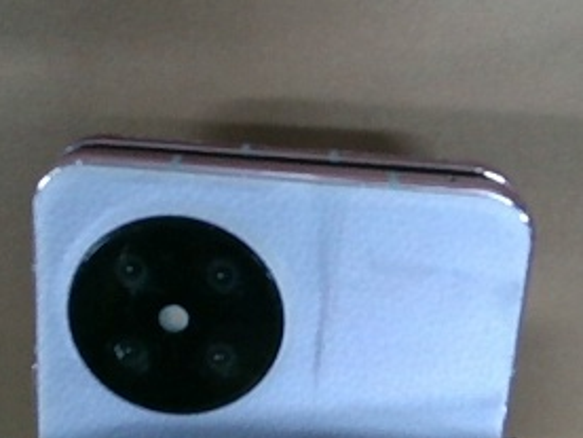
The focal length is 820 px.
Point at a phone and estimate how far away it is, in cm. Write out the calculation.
Position in the image: (277, 333)
Endpoints: (37, 379), (502, 412)
Apparent size = sqrt((502 - 37)^2 + (412 - 379)^2) = 466 px
True size ≈ 7.0 cm
Distance = focal length * true size / apparent size = 820 * 7.0 / 466 = 12.3 cm
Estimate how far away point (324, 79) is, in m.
0.143
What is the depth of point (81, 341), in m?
0.118
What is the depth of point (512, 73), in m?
0.143
